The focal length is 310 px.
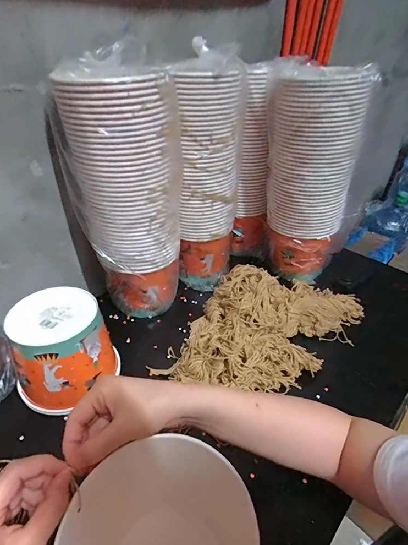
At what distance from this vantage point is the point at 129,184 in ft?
1.67

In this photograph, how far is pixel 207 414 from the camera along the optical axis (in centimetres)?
32.9

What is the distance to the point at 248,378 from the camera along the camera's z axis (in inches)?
20.00

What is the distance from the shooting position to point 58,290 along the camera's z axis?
0.53 meters

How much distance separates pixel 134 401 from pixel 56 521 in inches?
4.37

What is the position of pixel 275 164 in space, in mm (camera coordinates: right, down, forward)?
(156, -236, 687)

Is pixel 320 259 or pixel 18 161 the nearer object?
pixel 18 161

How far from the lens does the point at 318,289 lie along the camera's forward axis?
757 millimetres

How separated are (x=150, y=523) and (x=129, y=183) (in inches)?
18.19

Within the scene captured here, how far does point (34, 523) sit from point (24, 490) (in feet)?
0.12

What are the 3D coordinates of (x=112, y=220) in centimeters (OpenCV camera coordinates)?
(-15.9, -9.0, 54.2)

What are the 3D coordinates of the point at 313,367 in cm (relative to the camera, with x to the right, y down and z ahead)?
(19.6, 17.0, 55.3)

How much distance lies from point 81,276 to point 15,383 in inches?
9.73

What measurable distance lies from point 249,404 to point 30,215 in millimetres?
501

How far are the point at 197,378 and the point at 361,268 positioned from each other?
50.4 cm

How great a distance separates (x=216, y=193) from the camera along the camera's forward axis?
64.4 cm

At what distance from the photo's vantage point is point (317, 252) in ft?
2.40

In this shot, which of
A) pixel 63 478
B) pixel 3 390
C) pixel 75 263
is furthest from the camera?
pixel 75 263

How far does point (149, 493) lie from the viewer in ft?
1.19

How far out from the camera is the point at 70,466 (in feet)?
0.92

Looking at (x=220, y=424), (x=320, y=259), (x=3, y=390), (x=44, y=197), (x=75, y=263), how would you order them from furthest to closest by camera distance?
(x=320, y=259), (x=75, y=263), (x=44, y=197), (x=3, y=390), (x=220, y=424)

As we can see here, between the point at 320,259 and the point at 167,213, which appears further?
the point at 320,259

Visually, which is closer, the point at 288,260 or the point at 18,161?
the point at 18,161
